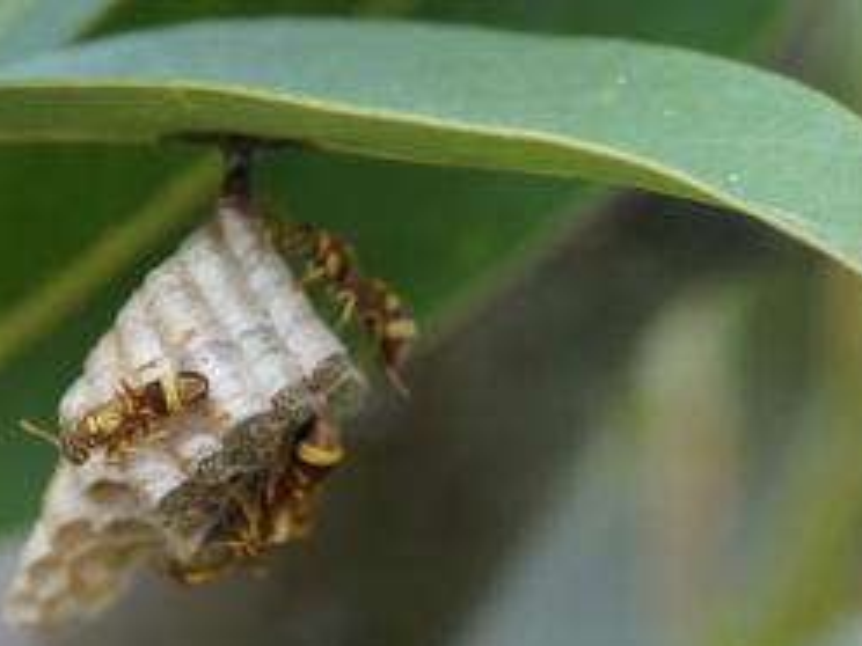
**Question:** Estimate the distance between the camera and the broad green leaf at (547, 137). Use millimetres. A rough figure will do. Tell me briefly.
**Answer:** Its depth is about 294 mm.

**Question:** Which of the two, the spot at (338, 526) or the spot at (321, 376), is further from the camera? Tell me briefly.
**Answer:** It would be the spot at (338, 526).

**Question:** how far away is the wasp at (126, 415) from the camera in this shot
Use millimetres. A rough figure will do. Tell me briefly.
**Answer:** Looks like 326 mm.

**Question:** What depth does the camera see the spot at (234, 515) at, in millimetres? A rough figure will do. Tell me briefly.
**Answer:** Maybe 342 mm.

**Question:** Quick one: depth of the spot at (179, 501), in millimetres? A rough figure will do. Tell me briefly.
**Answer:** Approximately 336 mm.

